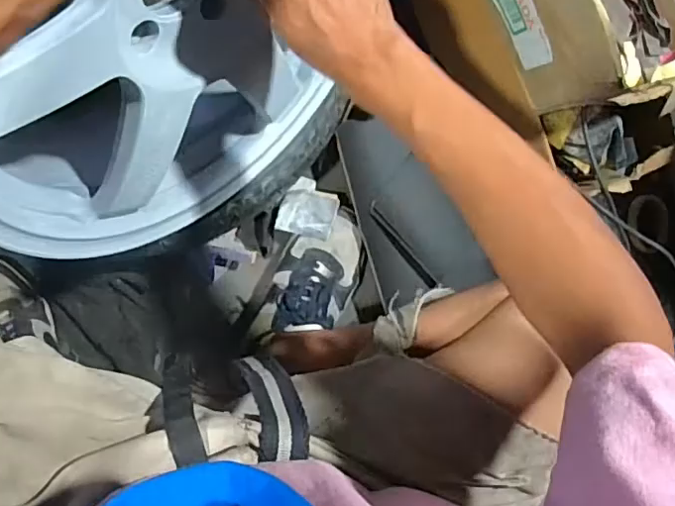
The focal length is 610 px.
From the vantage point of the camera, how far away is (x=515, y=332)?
0.487m

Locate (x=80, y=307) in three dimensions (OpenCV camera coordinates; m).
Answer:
(-0.318, 0.067, 0.708)

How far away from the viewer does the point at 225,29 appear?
48.0 cm

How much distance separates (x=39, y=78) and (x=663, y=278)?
3.171 ft

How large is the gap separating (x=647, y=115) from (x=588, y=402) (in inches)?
23.54

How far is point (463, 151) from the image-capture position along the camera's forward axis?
36.1 cm

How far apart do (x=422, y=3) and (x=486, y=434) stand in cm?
57.3

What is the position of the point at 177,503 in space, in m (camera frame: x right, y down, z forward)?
(-0.074, 0.122, 0.272)

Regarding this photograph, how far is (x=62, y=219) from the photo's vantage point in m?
0.455

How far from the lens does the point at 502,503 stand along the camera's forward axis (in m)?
0.486

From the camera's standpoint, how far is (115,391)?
43.2cm

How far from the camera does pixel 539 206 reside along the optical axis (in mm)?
340

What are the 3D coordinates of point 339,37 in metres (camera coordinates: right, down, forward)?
(0.007, -0.141, 0.387)

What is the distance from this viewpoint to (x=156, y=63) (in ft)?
1.421

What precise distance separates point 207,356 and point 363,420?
1.068 feet

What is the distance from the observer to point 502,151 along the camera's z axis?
1.160ft
